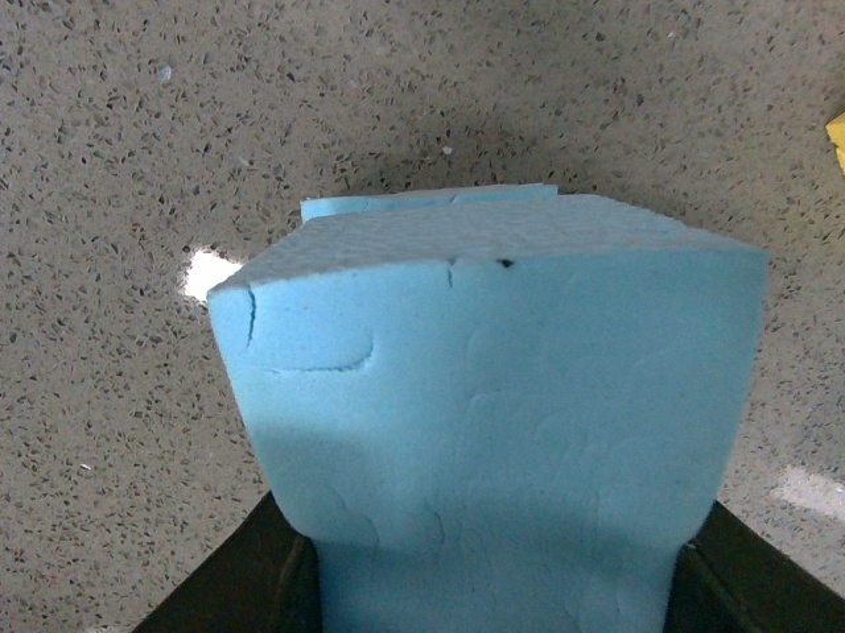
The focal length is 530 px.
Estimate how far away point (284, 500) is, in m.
0.066
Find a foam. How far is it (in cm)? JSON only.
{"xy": [502, 422], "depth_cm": 6.0}
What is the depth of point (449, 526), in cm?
6.4
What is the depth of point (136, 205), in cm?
17.0
